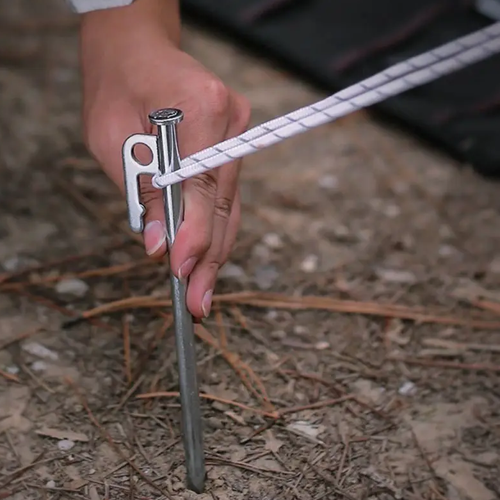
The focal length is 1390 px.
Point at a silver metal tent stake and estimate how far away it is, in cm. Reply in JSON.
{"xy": [180, 310], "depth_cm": 70.1}
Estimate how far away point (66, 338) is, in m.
0.836
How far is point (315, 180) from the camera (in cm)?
100.4
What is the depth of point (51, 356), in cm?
82.3
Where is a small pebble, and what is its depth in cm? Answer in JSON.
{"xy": [396, 276], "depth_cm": 89.9}
